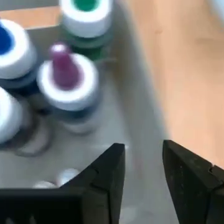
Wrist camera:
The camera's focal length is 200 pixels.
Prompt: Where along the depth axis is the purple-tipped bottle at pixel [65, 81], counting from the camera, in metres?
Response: 0.094 metres

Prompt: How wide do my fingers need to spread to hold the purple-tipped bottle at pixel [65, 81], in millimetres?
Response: 11 millimetres

